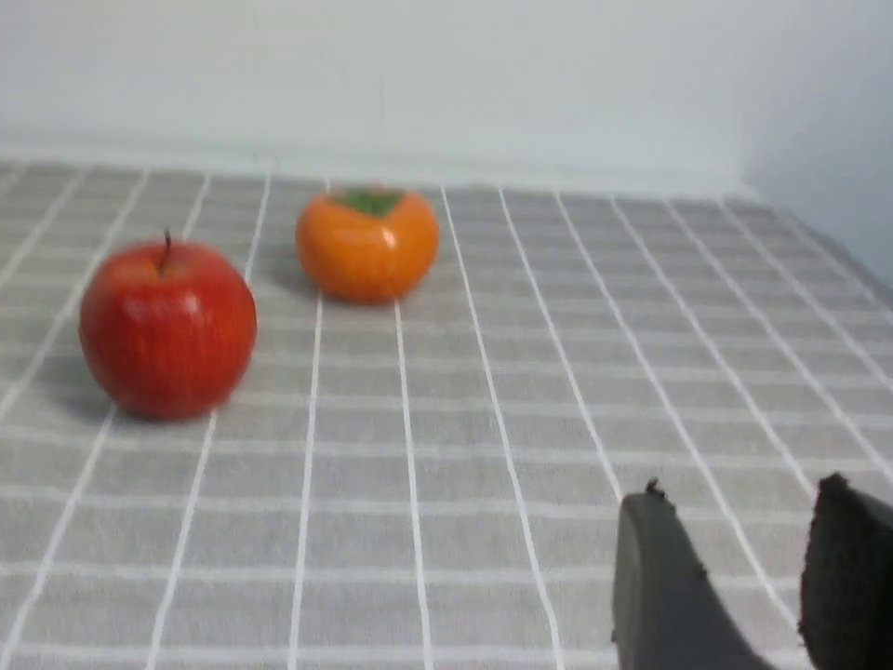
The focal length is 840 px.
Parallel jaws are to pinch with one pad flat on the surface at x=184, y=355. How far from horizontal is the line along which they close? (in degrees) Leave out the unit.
11
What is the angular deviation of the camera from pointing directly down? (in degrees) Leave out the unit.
60
